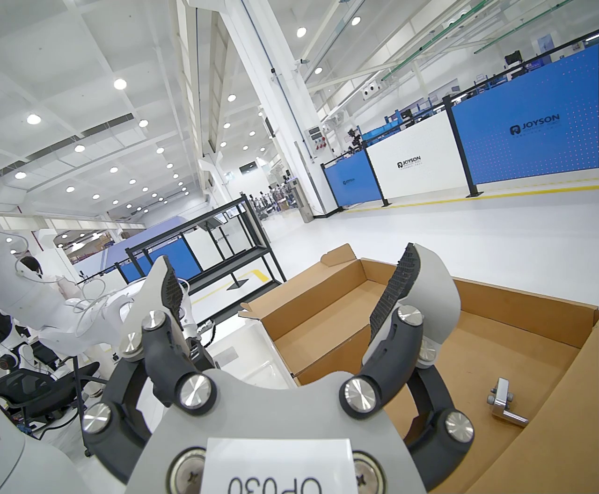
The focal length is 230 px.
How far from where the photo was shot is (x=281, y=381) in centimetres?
42.1

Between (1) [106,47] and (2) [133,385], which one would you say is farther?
(1) [106,47]

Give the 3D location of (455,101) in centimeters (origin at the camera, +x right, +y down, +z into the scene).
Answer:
(202.3, -172.9, 256.2)

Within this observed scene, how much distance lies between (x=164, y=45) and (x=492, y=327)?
481.0cm

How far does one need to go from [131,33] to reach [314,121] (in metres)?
2.770

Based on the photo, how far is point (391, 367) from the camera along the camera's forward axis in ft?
0.222

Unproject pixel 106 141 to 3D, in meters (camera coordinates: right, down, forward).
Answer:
(-3.525, -1.999, 4.282)

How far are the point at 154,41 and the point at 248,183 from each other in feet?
9.865

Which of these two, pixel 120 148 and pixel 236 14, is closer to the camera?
pixel 236 14

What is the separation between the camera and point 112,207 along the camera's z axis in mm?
5707

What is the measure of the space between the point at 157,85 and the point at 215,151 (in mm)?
2042

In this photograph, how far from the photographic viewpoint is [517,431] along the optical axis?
20.6 centimetres

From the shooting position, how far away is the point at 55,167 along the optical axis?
13.144ft

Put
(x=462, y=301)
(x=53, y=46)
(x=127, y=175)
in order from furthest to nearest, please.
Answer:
(x=127, y=175), (x=53, y=46), (x=462, y=301)

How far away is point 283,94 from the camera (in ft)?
11.388

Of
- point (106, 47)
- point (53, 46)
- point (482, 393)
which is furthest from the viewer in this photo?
point (106, 47)

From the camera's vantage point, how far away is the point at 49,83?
2.717 m

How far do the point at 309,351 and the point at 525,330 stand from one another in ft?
1.164

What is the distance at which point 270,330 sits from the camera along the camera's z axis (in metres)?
0.530

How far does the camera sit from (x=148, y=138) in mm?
4892

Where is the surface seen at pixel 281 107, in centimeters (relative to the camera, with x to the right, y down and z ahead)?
(-11.7, -211.5, 346.0)

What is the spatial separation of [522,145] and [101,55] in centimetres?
523.4

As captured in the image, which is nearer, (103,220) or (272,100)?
(272,100)
